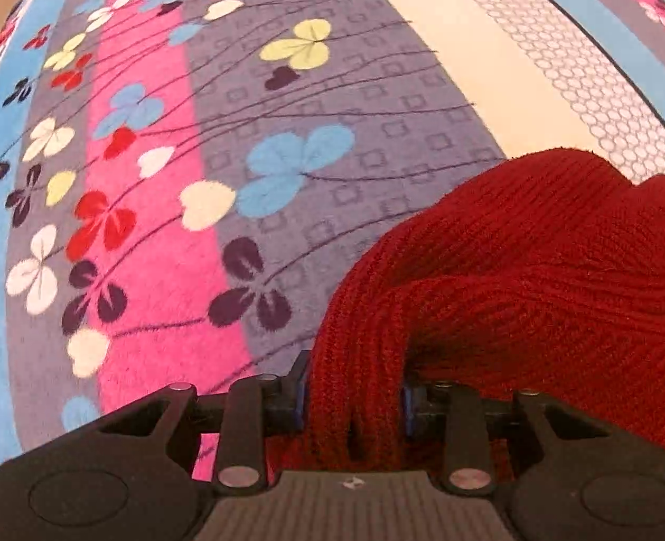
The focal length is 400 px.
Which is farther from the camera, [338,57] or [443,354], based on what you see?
[338,57]

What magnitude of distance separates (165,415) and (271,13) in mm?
383

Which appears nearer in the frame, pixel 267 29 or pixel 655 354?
pixel 655 354

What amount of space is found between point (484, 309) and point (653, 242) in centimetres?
9.7

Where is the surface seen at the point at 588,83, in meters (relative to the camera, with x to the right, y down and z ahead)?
(0.233, -0.173, 0.276)

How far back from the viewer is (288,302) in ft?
0.759

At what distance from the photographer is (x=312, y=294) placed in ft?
0.759

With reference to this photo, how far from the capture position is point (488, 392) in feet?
0.423

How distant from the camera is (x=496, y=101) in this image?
10.72 inches

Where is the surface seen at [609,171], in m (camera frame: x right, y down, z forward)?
(0.142, -0.052, 0.162)

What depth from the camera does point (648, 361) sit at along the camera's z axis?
11.8 cm

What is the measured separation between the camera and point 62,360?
0.747 feet

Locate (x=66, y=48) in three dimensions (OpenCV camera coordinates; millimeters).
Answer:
(-349, -283, 361)

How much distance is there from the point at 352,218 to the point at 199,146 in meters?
0.133

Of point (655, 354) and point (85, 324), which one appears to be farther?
point (85, 324)

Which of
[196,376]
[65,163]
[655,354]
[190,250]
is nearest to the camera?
[655,354]

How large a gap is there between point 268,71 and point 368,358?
274 millimetres

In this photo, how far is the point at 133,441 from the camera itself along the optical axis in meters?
0.067

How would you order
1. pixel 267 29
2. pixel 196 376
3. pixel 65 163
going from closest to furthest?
1. pixel 196 376
2. pixel 65 163
3. pixel 267 29

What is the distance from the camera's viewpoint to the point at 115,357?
0.745ft

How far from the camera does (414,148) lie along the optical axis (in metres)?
0.260

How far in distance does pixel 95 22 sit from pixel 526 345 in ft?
1.906

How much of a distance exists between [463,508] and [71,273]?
29.8cm
